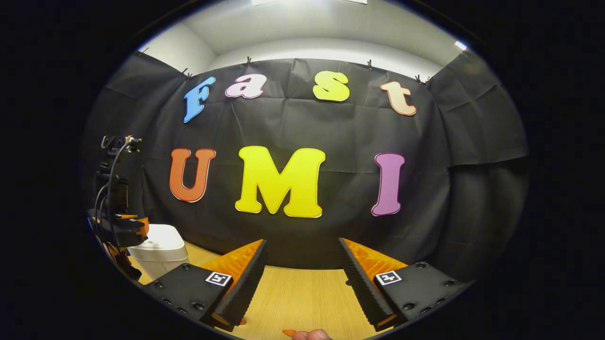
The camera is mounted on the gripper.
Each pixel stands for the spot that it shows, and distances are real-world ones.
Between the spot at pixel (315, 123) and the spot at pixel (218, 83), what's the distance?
~71.7 centimeters
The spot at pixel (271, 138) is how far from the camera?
~61.8 centimeters
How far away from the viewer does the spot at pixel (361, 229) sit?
~57.5 centimeters
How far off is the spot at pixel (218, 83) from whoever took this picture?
~68.0 centimeters
